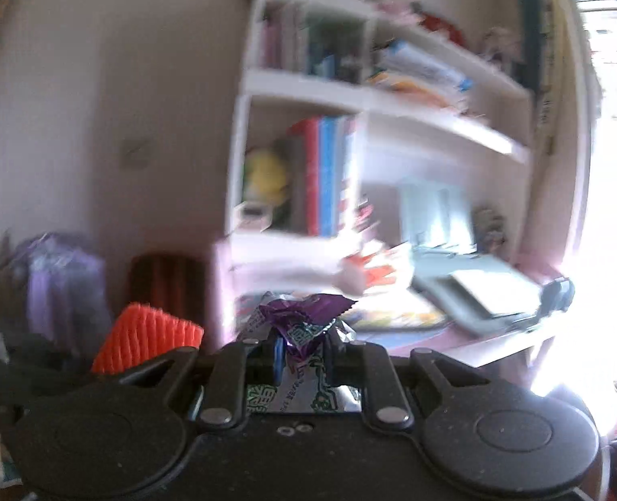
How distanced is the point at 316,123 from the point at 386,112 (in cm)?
20.7

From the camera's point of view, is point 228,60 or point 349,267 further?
point 228,60

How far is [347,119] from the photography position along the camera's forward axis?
0.633m

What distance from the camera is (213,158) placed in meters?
0.767

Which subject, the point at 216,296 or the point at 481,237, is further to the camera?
the point at 481,237

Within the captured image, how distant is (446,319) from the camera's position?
0.498 metres

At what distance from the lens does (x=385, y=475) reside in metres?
0.040

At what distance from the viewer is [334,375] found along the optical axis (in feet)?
0.301

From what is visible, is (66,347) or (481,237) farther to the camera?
(481,237)

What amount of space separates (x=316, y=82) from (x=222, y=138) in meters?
0.308

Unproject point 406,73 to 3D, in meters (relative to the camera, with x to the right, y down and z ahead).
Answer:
(0.247, -0.450, 0.636)

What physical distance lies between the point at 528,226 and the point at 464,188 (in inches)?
12.65

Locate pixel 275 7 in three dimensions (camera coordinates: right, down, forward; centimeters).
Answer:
(-7.7, -58.8, 54.3)

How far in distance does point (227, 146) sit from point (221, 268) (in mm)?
427

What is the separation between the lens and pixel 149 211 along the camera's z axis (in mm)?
748

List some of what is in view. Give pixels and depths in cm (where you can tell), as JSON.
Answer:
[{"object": "yellow toy", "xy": [267, 175], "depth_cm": 68.0}, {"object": "purple wrapper", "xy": [306, 322], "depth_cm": 11.6}, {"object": "foam net", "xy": [149, 336]}]

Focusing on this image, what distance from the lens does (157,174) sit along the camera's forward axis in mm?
732

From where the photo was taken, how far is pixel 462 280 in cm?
61.3
